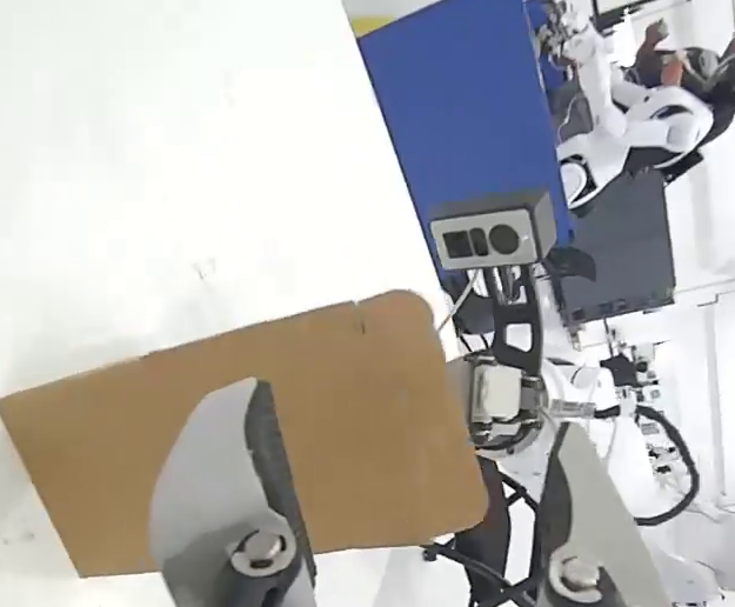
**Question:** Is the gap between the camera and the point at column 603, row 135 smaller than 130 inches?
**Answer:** Yes

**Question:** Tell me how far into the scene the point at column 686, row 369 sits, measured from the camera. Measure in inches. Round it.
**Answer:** About 239 inches.

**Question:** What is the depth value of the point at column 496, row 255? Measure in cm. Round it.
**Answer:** Close to 33 centimeters.

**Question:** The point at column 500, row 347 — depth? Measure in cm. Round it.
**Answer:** 37 centimeters or so.

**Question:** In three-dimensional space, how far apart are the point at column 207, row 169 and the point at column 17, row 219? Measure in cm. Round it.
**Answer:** My estimate is 14 centimeters.

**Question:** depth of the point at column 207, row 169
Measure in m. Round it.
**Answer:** Approximately 0.39 meters.

